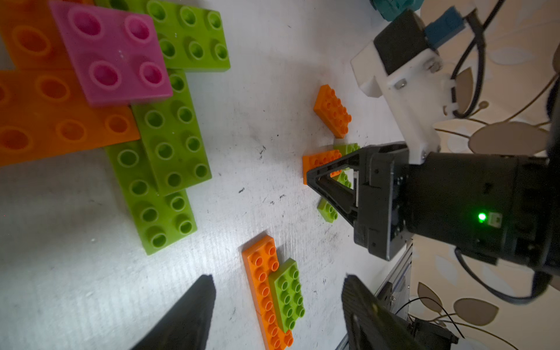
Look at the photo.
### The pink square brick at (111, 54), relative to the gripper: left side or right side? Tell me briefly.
My answer: left.

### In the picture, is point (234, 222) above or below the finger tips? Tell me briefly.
Point (234, 222) appears above the finger tips in the picture.

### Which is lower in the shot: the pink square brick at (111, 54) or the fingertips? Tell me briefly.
The fingertips are lower in the shot.

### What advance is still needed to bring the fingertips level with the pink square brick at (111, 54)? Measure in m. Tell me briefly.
Still 0.025 metres.

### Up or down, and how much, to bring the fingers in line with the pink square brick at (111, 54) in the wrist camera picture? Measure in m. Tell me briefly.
Target offset 0.093 metres up.

